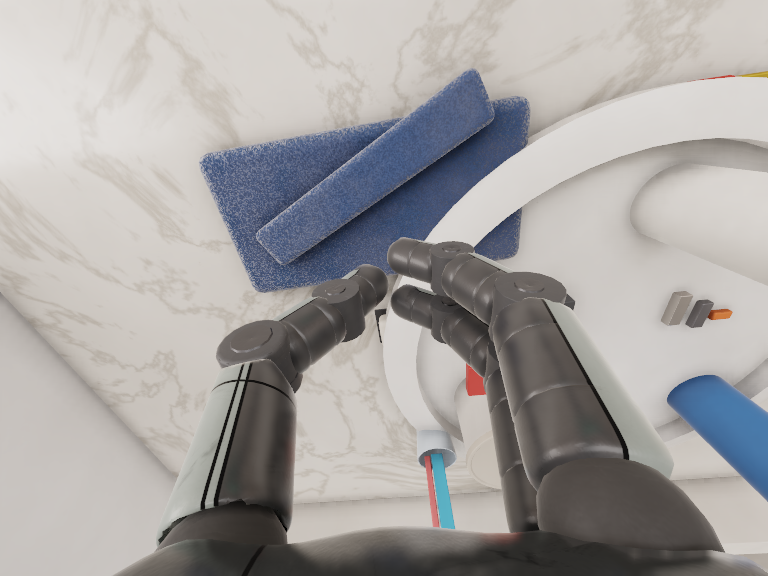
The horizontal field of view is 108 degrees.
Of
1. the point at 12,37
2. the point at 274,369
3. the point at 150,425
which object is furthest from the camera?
the point at 150,425

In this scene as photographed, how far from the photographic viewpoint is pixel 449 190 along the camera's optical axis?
0.314 meters

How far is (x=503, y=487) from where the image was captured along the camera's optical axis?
0.062 m

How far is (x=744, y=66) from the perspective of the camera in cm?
28.2

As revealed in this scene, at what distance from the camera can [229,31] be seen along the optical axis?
10.63 inches

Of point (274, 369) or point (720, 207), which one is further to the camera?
point (720, 207)

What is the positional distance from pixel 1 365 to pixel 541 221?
782mm

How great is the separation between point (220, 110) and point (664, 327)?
667mm

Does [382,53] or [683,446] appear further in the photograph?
[683,446]

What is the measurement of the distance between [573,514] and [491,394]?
4.6cm

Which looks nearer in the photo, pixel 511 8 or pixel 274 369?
pixel 274 369

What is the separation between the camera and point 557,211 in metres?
0.341

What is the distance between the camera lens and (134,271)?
399 mm

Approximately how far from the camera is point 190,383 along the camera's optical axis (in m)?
0.513

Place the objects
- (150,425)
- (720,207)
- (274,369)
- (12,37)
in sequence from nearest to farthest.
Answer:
(274,369), (720,207), (12,37), (150,425)

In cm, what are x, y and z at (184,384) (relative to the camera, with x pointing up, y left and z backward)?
(-17.7, 36.6, -51.4)

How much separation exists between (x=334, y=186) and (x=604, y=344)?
1.551 feet

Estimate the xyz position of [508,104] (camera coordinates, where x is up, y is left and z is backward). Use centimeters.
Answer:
(18.1, -12.3, -27.6)

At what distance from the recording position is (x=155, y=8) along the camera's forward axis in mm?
262

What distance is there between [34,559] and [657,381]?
3.383 ft

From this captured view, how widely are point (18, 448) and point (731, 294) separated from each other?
1064 millimetres

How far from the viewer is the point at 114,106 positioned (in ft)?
0.986

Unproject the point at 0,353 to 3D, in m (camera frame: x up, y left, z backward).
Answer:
(-0.096, 0.561, -0.410)
